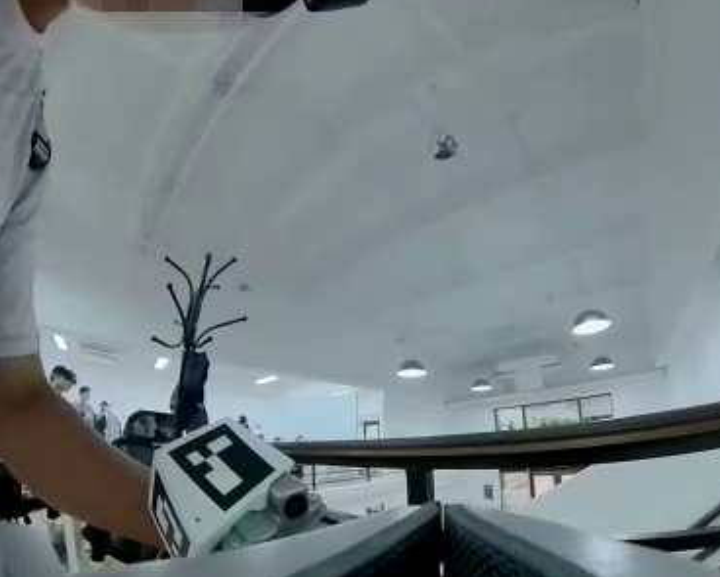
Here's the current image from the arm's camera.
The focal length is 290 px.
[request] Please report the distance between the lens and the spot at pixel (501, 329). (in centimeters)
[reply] 598.2 centimeters
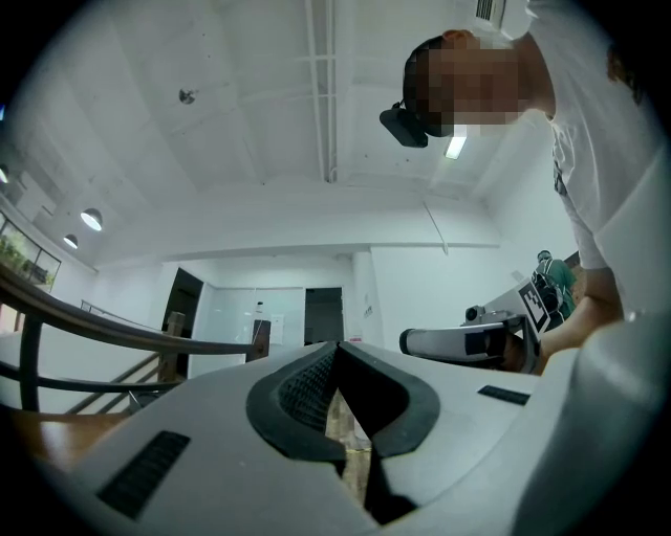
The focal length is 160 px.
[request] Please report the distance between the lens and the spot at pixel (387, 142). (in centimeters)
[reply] 218.3 centimeters
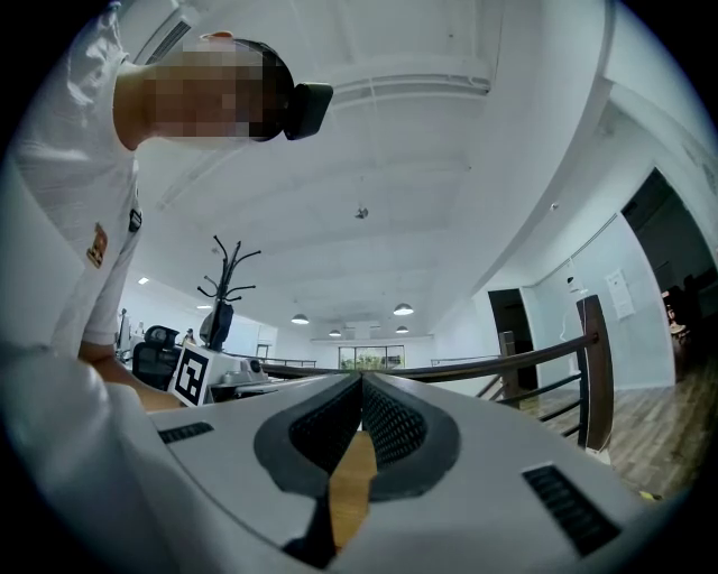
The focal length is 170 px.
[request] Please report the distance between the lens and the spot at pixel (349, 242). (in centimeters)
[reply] 416.5 centimeters
